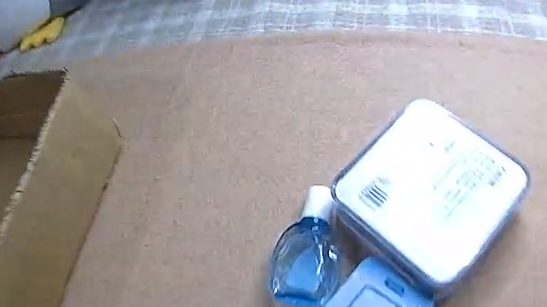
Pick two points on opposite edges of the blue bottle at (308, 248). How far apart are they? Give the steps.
True size: about 2.8 cm
Edges: (274, 248), (336, 248)
Size in pixels = 336 - 274 = 62 px
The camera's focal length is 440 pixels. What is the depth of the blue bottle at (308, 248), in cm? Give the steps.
Depth = focal length * true size / size in pixels = 440 * 2.8 / 62 = 19.9 cm
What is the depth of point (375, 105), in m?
0.225
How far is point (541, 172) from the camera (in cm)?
17.7
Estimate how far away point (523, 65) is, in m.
0.202
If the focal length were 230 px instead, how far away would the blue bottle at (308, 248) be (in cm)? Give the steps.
Depth = focal length * true size / size in pixels = 230 * 2.8 / 62 = 10.4 cm
